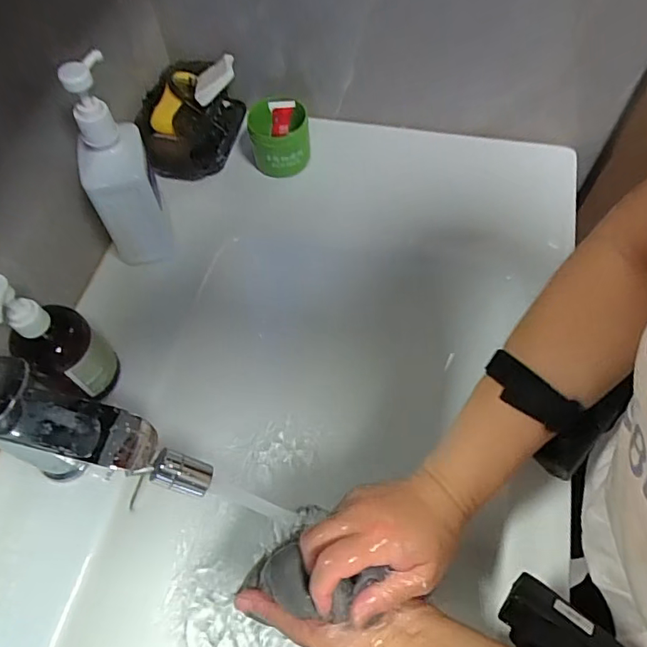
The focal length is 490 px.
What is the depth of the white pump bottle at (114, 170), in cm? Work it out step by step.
Opposite edges: (76, 60), (146, 263)
Physical span ≈ 21.1 cm
Apparent span = √((146 - 76)² + (263 - 60)²) = 215 px
Distance from the camera = focal length · physical span / apparent span = 490 · 21.1 / 215 = 48.1 cm
